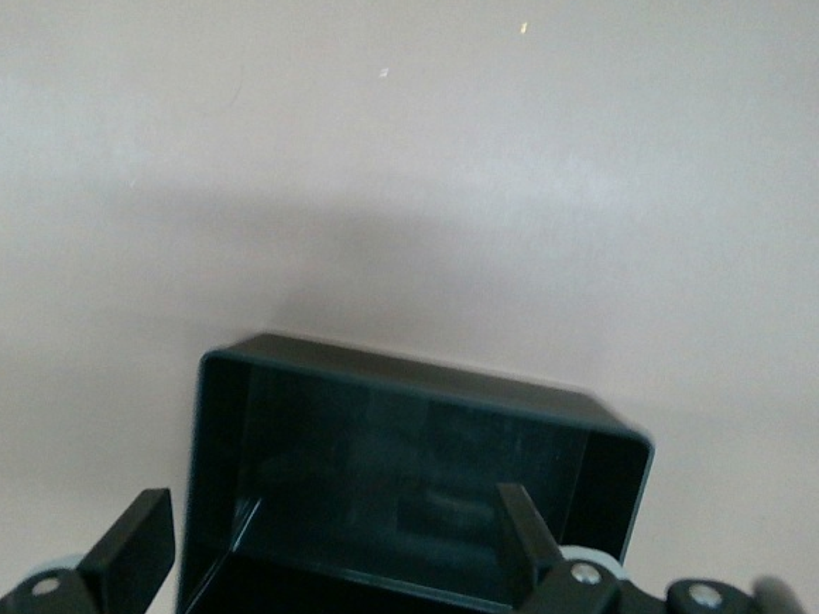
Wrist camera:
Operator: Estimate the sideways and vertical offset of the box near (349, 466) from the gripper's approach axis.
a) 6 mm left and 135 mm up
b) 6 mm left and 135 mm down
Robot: b
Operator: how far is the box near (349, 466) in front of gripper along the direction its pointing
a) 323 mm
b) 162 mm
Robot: a
